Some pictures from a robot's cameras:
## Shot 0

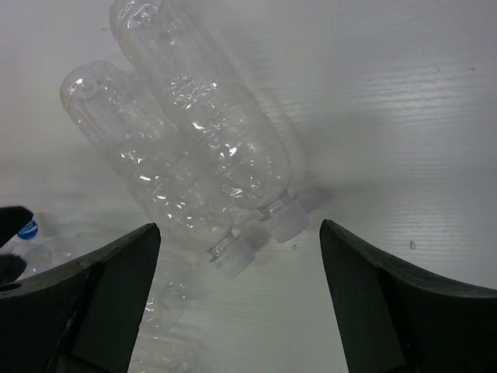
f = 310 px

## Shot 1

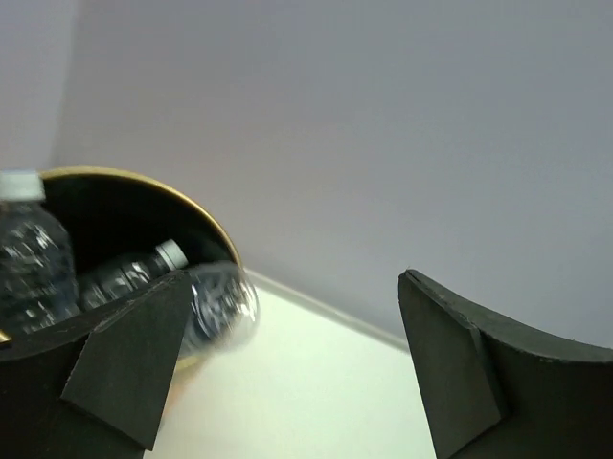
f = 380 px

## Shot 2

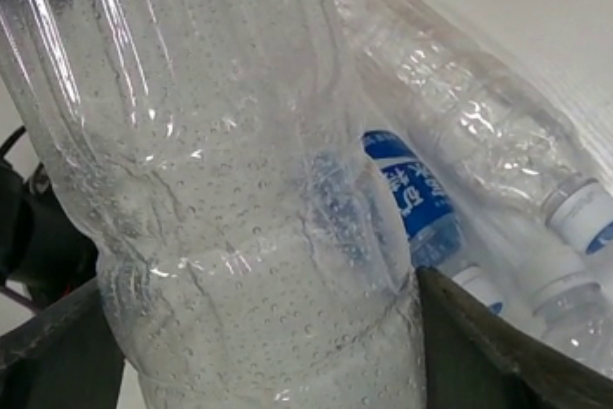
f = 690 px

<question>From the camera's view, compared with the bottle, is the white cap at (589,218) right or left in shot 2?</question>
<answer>Right</answer>
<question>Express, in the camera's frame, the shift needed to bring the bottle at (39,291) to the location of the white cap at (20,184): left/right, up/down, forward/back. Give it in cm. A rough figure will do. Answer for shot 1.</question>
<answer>Left 2cm, up 8cm, forward 0cm</answer>
